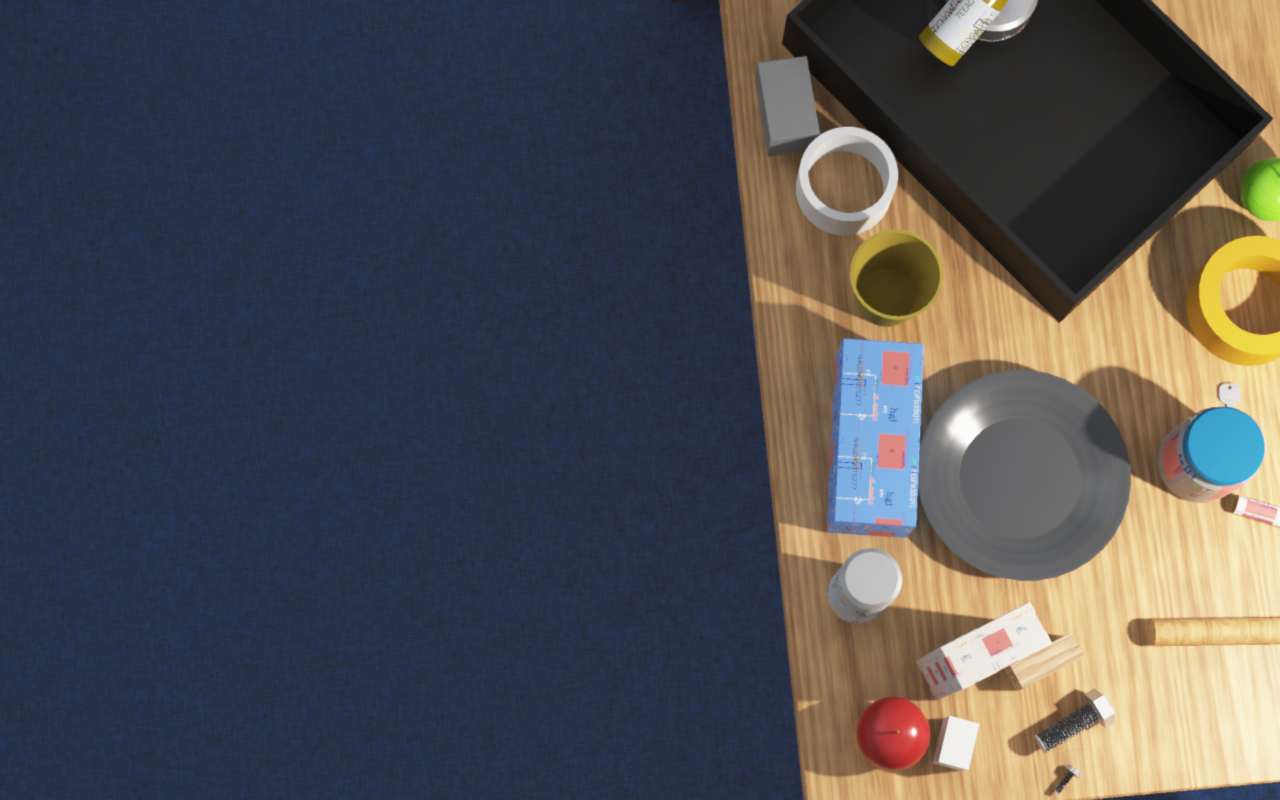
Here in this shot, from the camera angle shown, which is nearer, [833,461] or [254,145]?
[833,461]

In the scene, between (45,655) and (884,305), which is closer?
(884,305)

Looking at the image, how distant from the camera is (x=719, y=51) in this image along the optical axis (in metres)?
2.840

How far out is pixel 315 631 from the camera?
268.4cm

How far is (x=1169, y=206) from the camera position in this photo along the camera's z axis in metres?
1.992

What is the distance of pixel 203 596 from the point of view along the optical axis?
8.836ft

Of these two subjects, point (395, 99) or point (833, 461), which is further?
point (395, 99)

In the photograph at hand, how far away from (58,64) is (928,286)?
143.4 centimetres

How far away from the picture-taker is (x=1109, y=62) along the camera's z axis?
6.630ft

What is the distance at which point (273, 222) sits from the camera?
109.94 inches

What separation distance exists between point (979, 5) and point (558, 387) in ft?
3.190

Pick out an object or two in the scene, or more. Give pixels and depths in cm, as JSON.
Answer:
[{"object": "bolt", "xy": [1067, 778], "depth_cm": 188.0}, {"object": "block", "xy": [786, 105], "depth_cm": 196.4}]

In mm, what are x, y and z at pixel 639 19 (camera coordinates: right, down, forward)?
(-1, -519, 2849)

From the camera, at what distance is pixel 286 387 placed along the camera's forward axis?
9.015 ft

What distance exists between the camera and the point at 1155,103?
2.013 meters

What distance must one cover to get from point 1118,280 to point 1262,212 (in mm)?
145

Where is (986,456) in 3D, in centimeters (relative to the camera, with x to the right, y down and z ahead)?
(32.2, 5.3, 194.3)

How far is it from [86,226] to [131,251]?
0.232 feet
